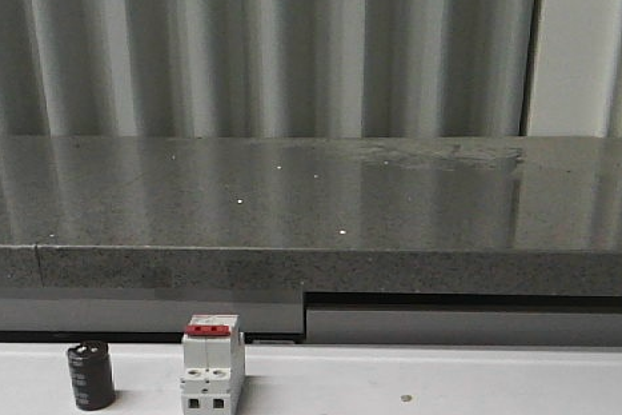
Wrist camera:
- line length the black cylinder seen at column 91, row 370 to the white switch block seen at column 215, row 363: 9.6 centimetres
